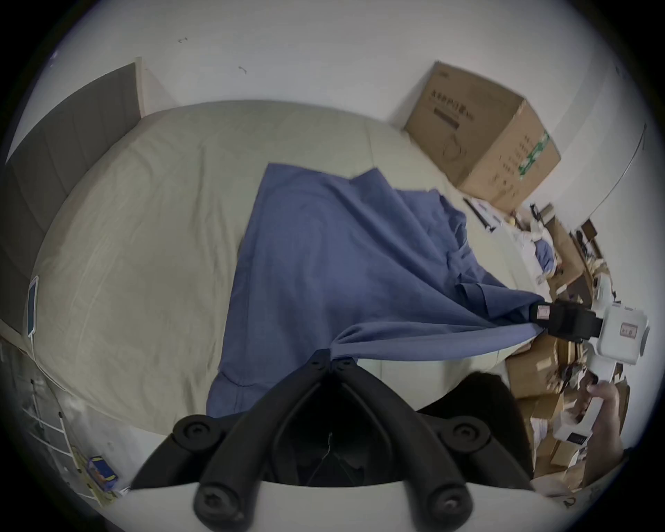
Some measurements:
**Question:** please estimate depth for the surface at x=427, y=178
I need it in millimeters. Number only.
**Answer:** 589

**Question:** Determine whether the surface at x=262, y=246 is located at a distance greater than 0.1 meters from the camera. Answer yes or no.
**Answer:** Yes

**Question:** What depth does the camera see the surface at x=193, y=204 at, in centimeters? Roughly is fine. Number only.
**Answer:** 29

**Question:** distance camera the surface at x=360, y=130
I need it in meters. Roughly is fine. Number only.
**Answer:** 0.67

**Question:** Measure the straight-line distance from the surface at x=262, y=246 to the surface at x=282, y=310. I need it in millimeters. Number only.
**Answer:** 106

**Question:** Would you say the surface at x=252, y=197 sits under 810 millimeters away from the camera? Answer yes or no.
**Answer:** Yes

